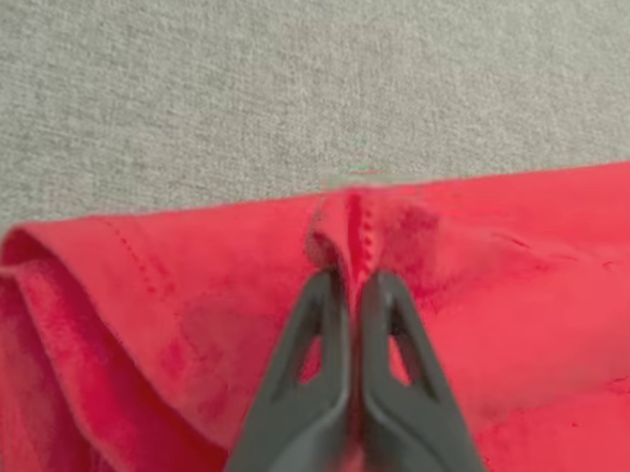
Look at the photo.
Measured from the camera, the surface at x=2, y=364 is 0.13 metres away.
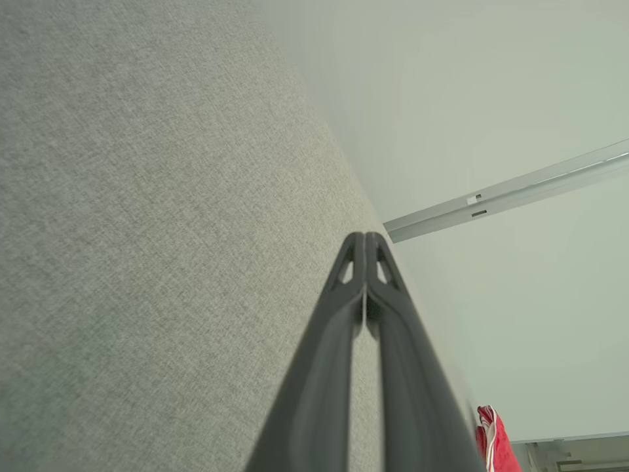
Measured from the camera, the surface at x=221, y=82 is 0.24 metres away.
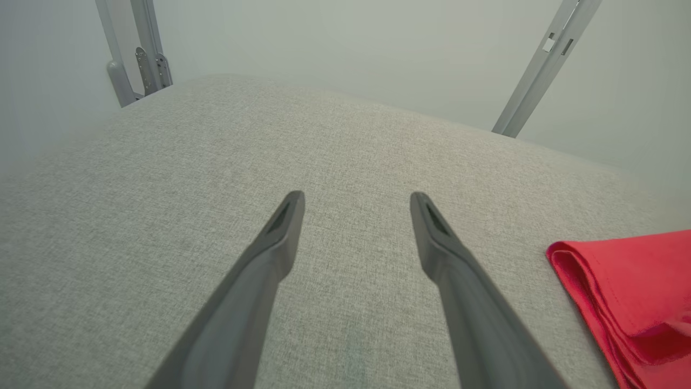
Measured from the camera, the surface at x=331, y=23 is 0.62 metres away.
